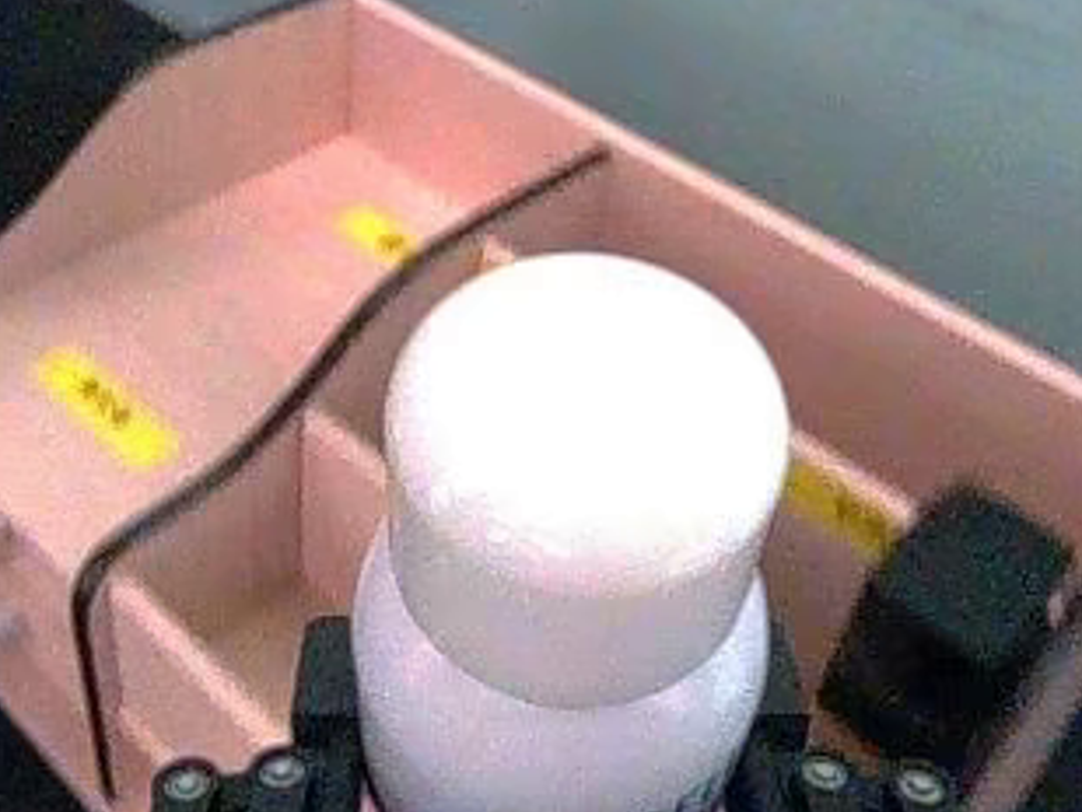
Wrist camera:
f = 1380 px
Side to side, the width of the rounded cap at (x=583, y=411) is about 1.1 inches.
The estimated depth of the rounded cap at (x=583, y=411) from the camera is 3.7 inches.
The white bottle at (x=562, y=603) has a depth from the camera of 3.6 inches.
